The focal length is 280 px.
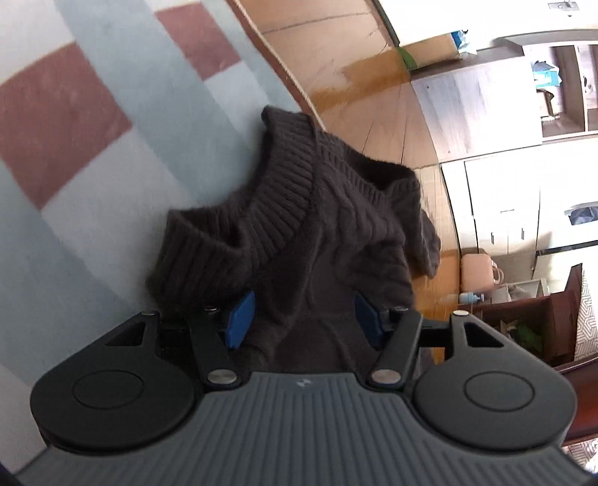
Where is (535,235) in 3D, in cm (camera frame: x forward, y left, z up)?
(129.3, -144.8, 1.4)

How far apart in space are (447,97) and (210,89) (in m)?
1.222

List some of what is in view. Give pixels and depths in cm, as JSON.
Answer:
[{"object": "checked blanket", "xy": [74, 179], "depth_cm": 9.7}]

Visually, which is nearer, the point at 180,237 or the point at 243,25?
the point at 180,237

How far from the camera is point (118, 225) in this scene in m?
0.116

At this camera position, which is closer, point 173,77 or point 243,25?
point 173,77

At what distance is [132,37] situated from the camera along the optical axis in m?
0.116

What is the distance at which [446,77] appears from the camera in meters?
0.951

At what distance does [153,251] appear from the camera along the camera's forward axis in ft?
0.427

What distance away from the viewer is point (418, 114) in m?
0.959

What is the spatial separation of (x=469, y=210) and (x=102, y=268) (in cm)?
165.2

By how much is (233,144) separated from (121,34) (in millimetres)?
117

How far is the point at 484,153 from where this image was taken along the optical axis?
1.116 meters

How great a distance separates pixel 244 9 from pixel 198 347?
0.311m

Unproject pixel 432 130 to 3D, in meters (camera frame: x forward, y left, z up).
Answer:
(1.155, -0.609, 0.510)

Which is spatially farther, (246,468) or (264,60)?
(264,60)

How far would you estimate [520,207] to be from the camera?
121.8 cm

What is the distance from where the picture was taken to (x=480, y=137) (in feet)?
3.519
